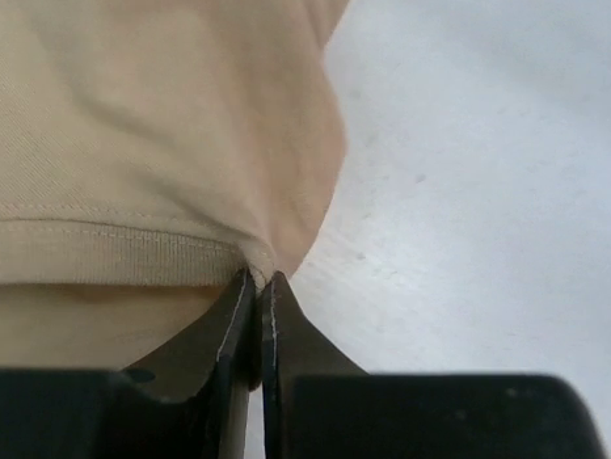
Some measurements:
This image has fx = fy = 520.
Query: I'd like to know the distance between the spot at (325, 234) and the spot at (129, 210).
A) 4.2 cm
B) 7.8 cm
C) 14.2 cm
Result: B
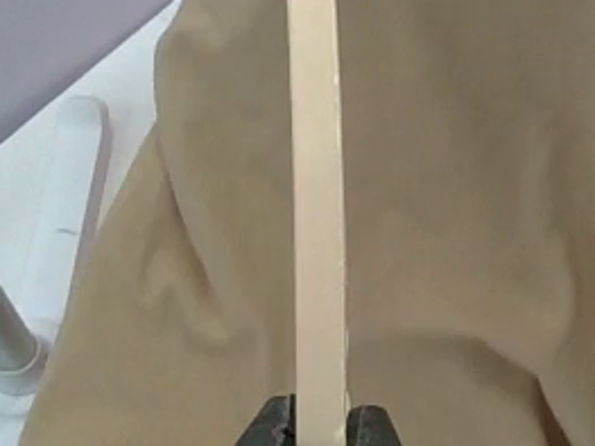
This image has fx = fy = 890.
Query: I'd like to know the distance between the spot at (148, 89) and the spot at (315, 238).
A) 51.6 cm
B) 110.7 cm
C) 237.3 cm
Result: A
